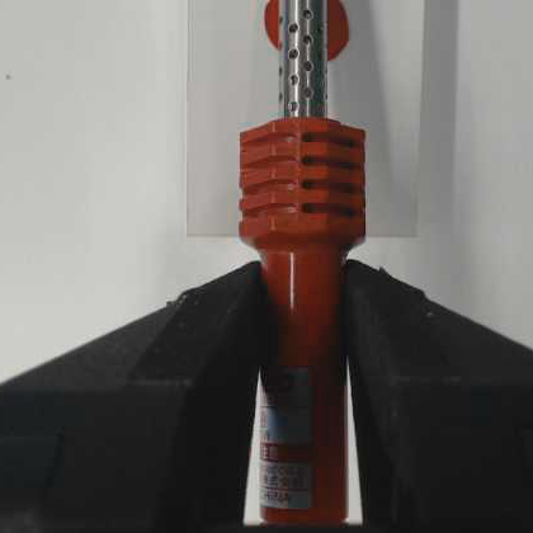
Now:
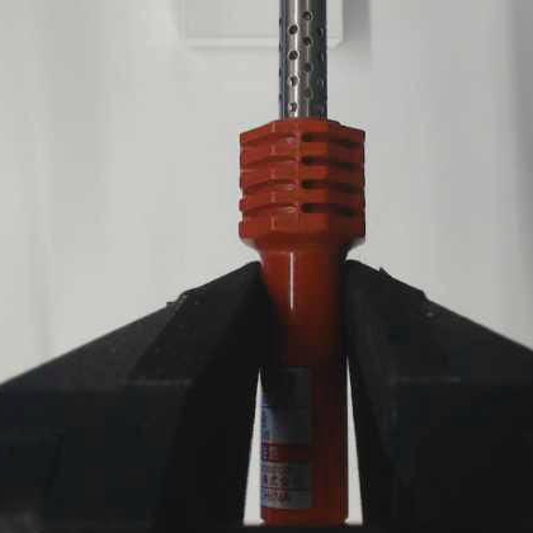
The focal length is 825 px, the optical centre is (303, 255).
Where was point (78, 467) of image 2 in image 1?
on the gripper
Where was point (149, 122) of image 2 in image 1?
hidden
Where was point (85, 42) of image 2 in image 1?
[43, 220]
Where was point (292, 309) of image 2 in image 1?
moved
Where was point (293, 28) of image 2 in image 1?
moved
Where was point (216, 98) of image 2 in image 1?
hidden
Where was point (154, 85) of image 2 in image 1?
[141, 280]
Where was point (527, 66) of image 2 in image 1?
out of view
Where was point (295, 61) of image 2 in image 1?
moved
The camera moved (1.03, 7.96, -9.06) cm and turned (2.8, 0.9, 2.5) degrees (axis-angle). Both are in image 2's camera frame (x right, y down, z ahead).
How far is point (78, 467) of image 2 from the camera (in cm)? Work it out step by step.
In image 1: it moves with the camera, so can't triangulate
Depth by eye ≈ 7.2 cm
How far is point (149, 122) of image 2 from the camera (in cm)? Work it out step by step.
In image 1: hidden, so can't triangulate
Depth by eye ≈ 29.7 cm
